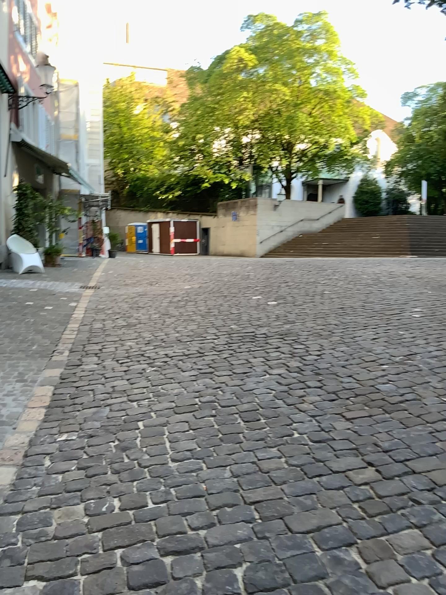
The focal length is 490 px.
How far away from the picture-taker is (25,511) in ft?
7.49

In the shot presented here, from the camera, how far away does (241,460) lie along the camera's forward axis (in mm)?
2730

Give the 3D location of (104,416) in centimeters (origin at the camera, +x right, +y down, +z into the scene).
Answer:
(-80, 85, 336)

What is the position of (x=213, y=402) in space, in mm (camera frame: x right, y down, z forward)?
(-61, 808, 3588)

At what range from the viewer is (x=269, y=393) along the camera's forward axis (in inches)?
148

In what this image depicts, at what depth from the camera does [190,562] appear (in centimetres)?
192

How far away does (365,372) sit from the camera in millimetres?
4188

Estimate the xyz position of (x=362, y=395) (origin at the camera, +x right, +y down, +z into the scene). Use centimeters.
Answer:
(104, 77, 367)

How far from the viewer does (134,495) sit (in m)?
2.39

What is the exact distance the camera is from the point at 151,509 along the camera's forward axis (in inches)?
89.5

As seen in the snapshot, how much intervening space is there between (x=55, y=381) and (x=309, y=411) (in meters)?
2.10

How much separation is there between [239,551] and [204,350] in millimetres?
2951

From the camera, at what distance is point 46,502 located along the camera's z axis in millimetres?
2354

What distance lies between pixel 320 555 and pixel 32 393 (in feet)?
8.72

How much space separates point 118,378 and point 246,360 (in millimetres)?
1179

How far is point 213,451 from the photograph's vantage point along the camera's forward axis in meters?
2.84

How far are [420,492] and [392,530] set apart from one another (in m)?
0.35
